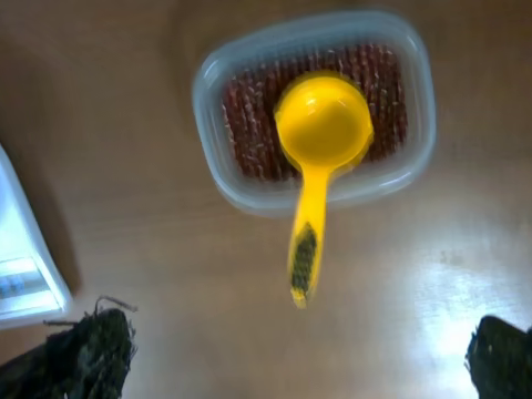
Gripper pointing at the yellow scoop with under 4 cm of offset from its axis? Yes or no? -> Yes.
Distance the end effector must still advance to come level with the yellow scoop? Round it. -> 18 cm.
